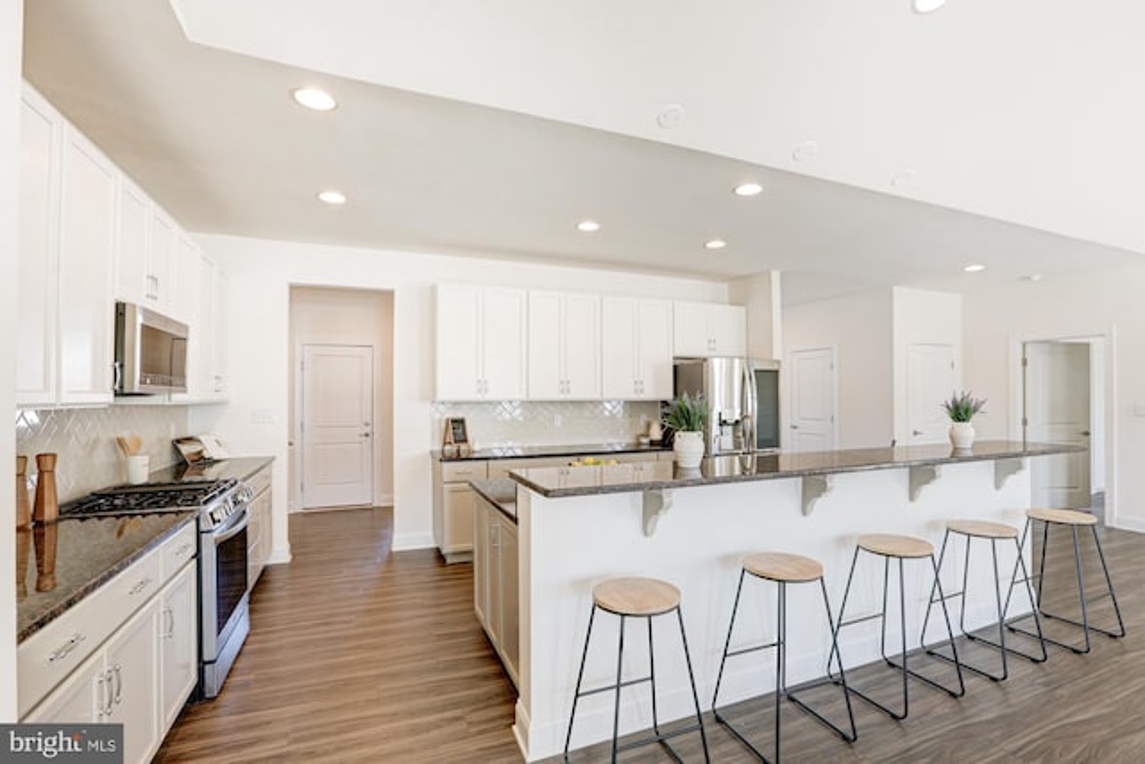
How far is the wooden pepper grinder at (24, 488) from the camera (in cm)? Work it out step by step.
Edge pixels: (23, 455), (23, 529)
Physical size ~ 28.5 cm
Size in the image = 529 - 455 = 74 px
Focal length ~ 510 px
Depth = focal length * physical size / size in the image = 510 * 28.5 / 74 = 196.4 cm
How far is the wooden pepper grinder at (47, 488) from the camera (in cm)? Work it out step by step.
Edge pixels: (45, 452), (45, 523)
Physical size ~ 28.1 cm
Size in the image = 523 - 452 = 71 px
Depth = focal length * physical size / size in the image = 510 * 28.1 / 71 = 201.8 cm
